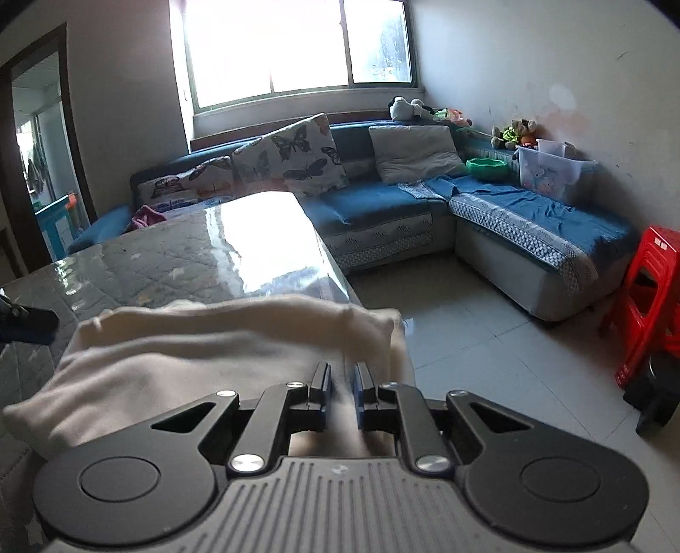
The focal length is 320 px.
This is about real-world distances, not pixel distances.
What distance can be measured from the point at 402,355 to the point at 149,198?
1885mm

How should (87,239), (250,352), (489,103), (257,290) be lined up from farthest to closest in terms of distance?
(489,103) → (87,239) → (257,290) → (250,352)

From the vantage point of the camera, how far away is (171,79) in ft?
4.73

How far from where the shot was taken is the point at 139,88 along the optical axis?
4.522 feet

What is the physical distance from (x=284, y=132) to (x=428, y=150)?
0.92 metres

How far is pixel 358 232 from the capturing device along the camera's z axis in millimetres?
1421

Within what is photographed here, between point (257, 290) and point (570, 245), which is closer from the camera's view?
point (257, 290)

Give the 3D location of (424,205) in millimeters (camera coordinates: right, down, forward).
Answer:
(408, -435, 1458)

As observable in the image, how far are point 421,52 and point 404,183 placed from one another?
1676 mm

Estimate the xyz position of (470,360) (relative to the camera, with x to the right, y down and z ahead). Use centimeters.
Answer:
(46.4, 23.1, 104.4)

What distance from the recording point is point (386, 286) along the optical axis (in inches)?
58.60

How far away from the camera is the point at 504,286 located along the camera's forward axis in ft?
4.15

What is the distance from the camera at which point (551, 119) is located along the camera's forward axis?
4.394ft

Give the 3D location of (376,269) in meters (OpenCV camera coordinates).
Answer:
(0.184, -0.128, 1.612)

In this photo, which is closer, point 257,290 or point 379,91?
point 257,290

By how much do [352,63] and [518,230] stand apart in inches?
87.16

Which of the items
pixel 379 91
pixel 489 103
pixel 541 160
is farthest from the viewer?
pixel 379 91

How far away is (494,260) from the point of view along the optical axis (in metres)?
1.29

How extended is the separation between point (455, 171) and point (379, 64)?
1.50 m

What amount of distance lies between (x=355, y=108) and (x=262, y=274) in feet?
8.62

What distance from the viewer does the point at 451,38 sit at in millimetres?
1782

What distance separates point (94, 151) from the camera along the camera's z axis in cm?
144.4

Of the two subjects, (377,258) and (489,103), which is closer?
(377,258)
